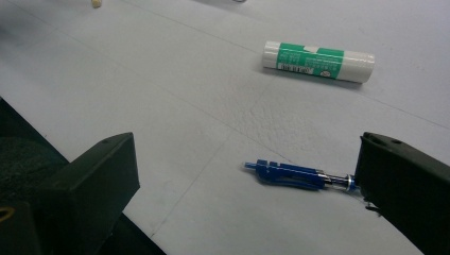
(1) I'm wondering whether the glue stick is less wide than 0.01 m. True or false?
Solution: false
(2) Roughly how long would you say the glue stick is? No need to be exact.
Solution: 0.10 m
